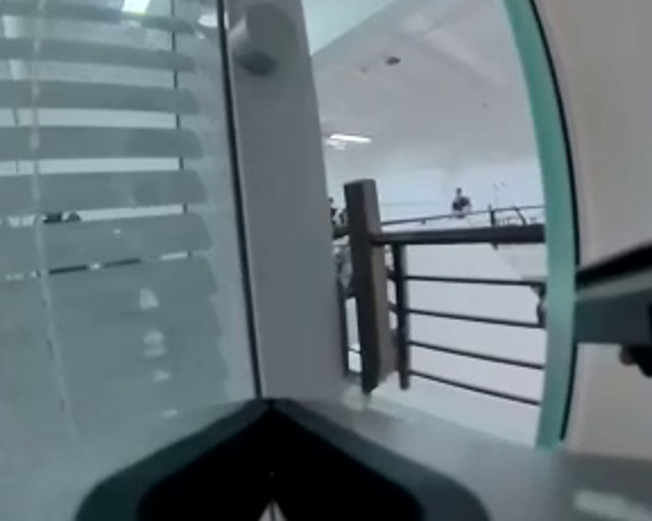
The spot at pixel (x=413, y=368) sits 1.67m from the camera.
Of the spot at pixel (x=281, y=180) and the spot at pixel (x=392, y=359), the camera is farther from the spot at pixel (x=392, y=359).
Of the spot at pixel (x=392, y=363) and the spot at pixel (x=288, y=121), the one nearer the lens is the spot at pixel (x=288, y=121).
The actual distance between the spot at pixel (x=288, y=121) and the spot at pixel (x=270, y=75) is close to 0.02m.
